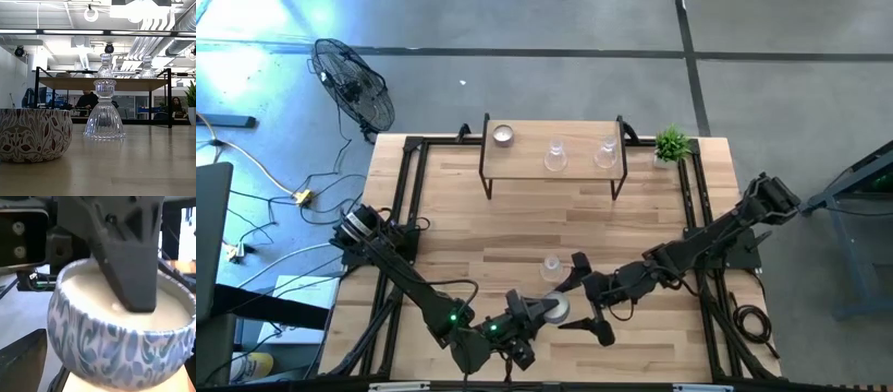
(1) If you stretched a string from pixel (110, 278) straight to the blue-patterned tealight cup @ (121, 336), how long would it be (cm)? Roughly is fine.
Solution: Roughly 4 centimetres
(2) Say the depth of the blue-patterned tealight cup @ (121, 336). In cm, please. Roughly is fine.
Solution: Roughly 8 centimetres
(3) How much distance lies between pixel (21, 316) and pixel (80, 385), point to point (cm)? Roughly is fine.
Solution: Roughly 178 centimetres
